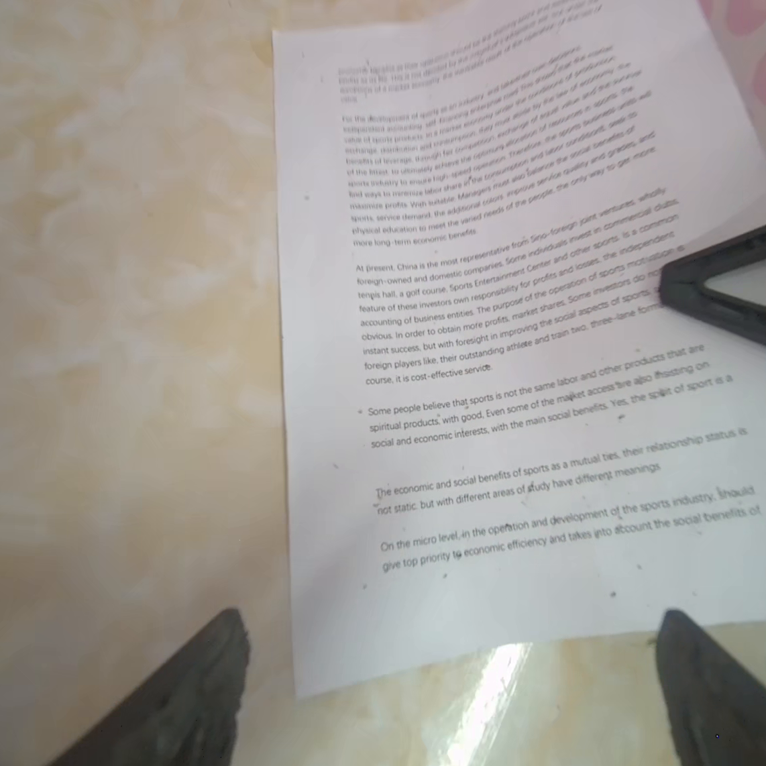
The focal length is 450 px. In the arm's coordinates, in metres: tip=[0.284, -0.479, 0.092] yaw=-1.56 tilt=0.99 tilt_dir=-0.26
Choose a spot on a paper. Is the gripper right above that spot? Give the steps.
Paper: at (565, 464)
Where the gripper would land: (358, 634)
Offset right in the picture ~ 0.073 m
Offset up in the picture ~ 0.056 m
Picture right, in the arm's axes = (cos(yaw), sin(yaw)) = (cos(-1.56), sin(-1.56)) = (0.011, -1.000)
Picture up, in the arm's axes = (-sin(yaw), cos(yaw)) = (1.000, 0.011)
Move = offset right * picture right + offset up * picture up = 0.073 * (0.011, -1.000) + 0.056 * (1.000, 0.011) = (0.057, -0.072) m
Target = tip + move = (0.284, -0.479) + (0.057, -0.072) = (0.341, -0.551) m
Distance to move = sqrt(0.057**2 + (-0.072)**2) = 0.092 m
Lined up (within 0.02 m)? 0.092 >= 0.02, so no
